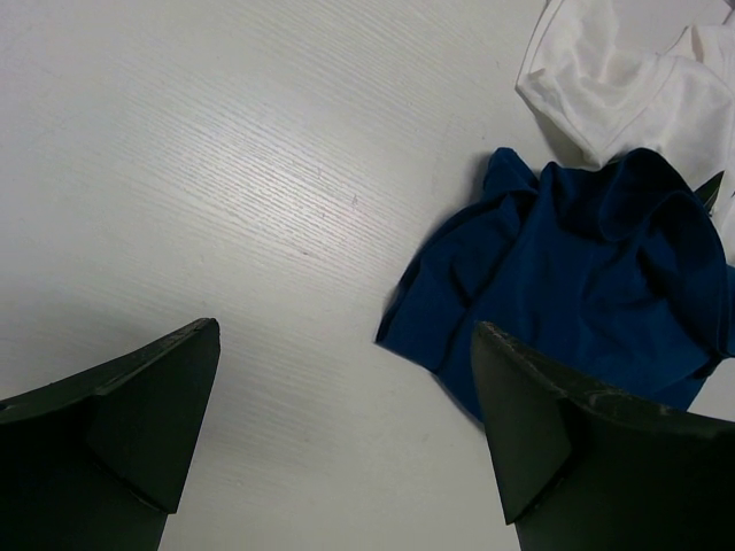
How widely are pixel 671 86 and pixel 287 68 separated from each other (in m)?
0.304

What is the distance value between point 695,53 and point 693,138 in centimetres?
12.6

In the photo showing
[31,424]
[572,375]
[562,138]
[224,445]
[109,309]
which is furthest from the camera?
[562,138]

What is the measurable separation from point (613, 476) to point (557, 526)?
0.088 feet

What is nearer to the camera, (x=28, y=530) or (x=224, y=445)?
(x=28, y=530)

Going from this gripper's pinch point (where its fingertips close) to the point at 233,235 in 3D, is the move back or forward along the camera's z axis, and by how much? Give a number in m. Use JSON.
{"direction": "forward", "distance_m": 0.145}

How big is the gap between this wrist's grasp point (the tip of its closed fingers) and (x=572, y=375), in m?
0.074

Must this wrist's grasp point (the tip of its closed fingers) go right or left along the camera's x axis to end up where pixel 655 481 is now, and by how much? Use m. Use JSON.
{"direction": "right", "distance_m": 0.043}

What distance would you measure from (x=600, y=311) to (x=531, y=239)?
79 mm

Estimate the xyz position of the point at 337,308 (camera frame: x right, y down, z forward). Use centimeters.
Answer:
(-1.5, 2.0, 32.1)

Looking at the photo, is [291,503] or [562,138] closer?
[291,503]

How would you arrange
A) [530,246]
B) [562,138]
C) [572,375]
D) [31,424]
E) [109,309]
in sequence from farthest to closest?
[562,138] → [530,246] → [109,309] → [572,375] → [31,424]

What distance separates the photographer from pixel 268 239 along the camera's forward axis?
302mm

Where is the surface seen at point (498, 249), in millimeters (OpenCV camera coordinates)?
(102, -22, 329)

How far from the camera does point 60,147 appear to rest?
0.259m

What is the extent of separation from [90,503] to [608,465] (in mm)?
88

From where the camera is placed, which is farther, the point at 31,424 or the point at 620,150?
the point at 620,150

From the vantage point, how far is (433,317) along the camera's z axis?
0.331 m

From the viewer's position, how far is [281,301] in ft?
1.008

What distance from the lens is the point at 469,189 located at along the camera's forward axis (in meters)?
0.351

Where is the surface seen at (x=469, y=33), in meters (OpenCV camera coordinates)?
(0.085, -0.189, 0.344)

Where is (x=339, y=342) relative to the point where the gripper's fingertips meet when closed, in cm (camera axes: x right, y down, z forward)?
(-0.9, 2.8, 17.3)

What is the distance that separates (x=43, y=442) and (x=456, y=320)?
0.962ft

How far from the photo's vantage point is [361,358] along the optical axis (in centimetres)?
32.9

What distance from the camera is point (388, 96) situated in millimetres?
325

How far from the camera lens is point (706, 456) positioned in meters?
0.048

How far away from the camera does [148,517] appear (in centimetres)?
10.2
